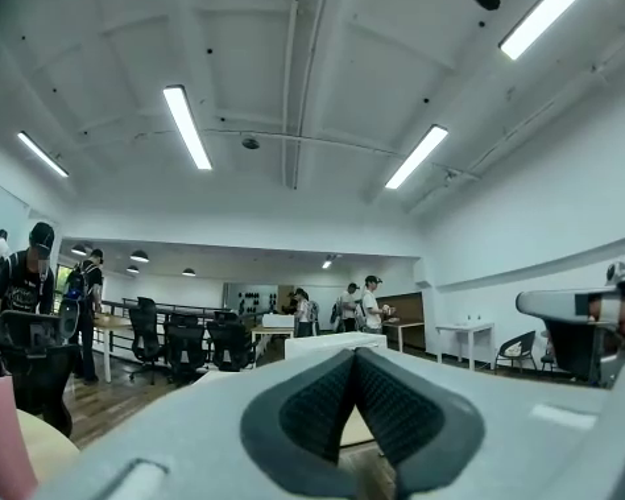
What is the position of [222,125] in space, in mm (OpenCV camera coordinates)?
(-1377, -1781, 2616)

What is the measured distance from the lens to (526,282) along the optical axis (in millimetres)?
1662

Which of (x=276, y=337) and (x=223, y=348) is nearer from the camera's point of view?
(x=223, y=348)

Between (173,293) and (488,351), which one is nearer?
(488,351)

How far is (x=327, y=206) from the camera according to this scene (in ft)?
12.53

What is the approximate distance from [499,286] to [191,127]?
14.335 ft

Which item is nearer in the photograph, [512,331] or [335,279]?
[512,331]

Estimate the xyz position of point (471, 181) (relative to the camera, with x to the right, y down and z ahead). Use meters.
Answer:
(2.607, -1.196, 2.564)

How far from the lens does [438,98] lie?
1650 mm

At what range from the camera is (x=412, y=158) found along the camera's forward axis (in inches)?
80.03

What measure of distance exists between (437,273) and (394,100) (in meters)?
3.14

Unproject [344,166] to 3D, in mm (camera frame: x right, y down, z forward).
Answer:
(516, -1428, 3223)

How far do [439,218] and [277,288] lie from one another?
4.71 meters

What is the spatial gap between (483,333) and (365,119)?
144.21 inches

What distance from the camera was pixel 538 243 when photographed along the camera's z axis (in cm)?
147.5

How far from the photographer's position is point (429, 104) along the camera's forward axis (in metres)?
1.82

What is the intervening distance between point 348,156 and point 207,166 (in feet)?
6.70

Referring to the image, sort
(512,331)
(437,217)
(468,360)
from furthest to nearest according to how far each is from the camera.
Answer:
(437,217) → (468,360) → (512,331)

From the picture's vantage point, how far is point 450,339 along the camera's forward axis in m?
2.98

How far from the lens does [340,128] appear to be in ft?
8.16

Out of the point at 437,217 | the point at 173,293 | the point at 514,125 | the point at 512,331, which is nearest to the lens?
the point at 514,125

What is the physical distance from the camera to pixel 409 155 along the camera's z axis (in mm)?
2014

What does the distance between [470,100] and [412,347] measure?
200.54 inches
